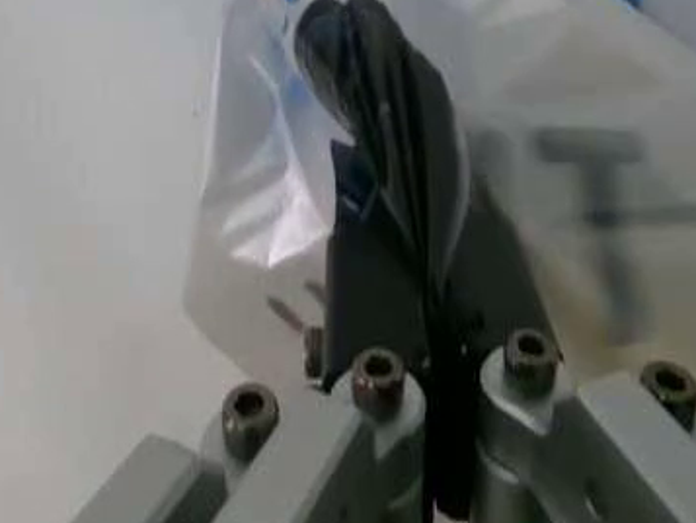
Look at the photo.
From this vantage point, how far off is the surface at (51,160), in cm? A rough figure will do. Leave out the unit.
38
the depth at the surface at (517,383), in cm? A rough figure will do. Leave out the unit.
9
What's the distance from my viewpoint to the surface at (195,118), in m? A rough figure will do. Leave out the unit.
0.32
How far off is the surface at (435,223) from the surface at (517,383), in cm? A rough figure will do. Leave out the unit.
3
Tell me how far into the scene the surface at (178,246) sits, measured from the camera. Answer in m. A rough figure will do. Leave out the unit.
0.36
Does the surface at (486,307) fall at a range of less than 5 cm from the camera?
No.
